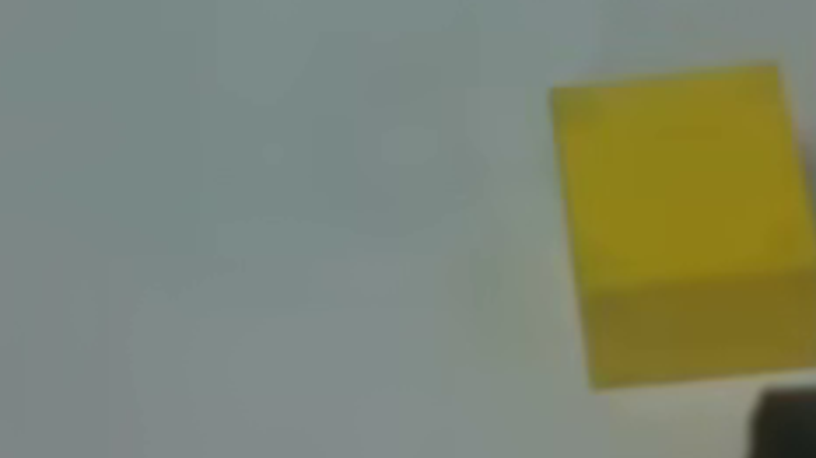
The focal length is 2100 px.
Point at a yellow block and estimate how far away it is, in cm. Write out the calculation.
Pixel: (681, 166)
Edge pixels: (674, 78), (711, 376)
Apparent span = sqrt((711 - 674)^2 + (376 - 78)^2) = 300 px
Real span ≈ 5.2 cm
Distance from the camera = focal length * real span / apparent span = 2100 * 5.2 / 300 = 36.4 cm
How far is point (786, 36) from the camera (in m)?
0.41
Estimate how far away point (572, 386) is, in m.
0.37
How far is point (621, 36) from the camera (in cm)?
41.4
